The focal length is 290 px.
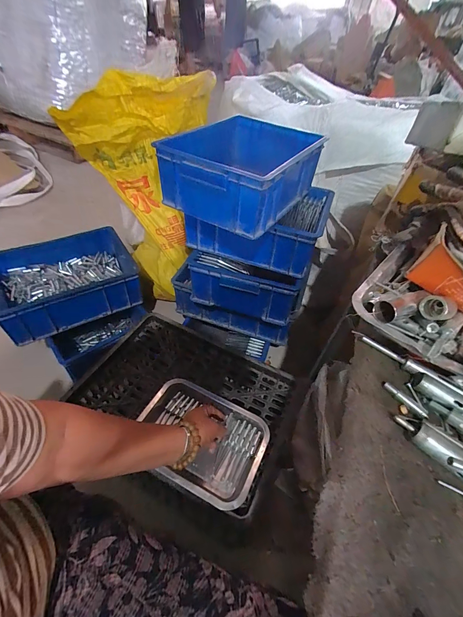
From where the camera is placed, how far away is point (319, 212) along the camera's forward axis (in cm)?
74.5

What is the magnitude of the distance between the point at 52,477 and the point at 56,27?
2346 millimetres

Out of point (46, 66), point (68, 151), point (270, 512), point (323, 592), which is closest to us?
point (323, 592)

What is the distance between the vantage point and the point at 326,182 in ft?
2.902

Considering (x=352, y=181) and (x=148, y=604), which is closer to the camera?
(x=148, y=604)

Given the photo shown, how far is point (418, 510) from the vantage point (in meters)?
0.269

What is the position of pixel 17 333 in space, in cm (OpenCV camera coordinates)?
(-62.3, 7.4, 84.4)

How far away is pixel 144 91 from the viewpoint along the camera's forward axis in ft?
2.638

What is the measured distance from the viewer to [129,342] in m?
0.795

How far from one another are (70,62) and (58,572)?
245.8 cm

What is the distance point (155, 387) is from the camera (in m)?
0.714

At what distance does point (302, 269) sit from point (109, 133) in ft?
2.088

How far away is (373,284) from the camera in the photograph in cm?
41.1

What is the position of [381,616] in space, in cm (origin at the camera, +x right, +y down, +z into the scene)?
(11.4, 23.3, 22.0)

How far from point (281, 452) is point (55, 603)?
2.085ft

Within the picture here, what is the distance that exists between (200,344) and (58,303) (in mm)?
438

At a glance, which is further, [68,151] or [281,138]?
[68,151]

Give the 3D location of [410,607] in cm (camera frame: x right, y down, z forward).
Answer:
(13.9, 23.2, 22.5)

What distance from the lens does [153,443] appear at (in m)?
0.430

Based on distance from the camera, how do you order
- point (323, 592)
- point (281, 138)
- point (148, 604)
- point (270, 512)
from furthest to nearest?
point (270, 512) > point (281, 138) > point (148, 604) > point (323, 592)

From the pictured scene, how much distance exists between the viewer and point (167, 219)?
100.0 centimetres

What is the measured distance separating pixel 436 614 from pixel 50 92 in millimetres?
2802
